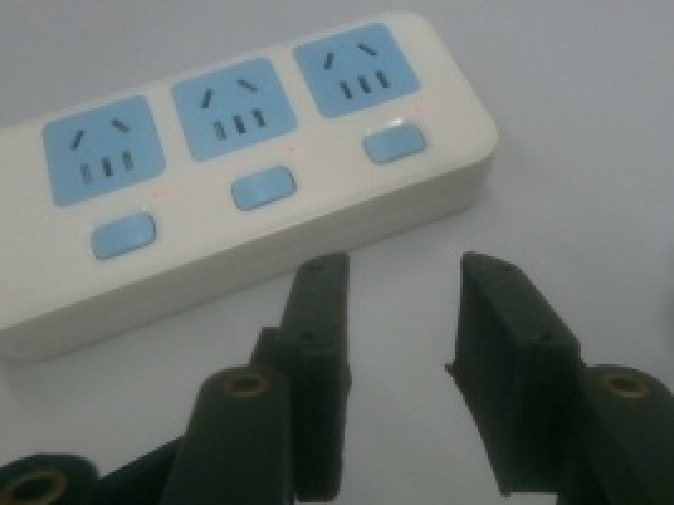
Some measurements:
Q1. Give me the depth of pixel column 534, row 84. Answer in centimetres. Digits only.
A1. 21.3

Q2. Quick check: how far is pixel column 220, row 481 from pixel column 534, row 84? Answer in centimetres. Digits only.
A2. 20.2

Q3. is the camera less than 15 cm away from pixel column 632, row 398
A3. Yep.

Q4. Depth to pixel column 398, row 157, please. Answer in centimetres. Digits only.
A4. 16.6

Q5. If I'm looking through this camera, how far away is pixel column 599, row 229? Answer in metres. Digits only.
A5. 0.184

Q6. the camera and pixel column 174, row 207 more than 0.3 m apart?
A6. Nope.

